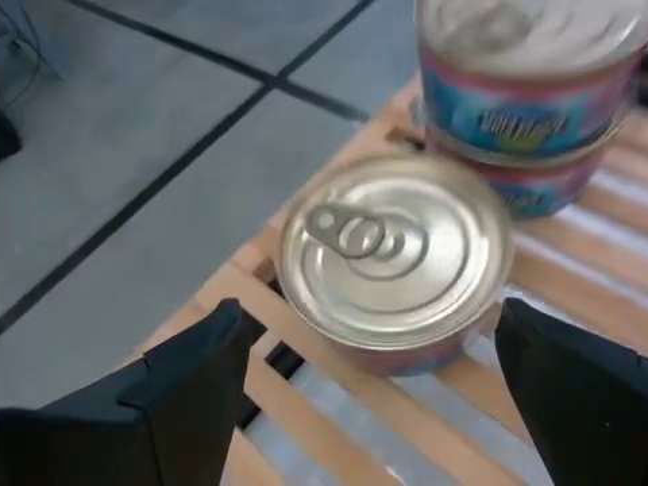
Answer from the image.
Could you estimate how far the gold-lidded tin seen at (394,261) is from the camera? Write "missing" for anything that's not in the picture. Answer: 144 mm
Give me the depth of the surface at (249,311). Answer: 208 mm
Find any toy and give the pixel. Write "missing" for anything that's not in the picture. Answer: missing
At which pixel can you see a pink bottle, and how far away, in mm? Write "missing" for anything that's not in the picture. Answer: missing
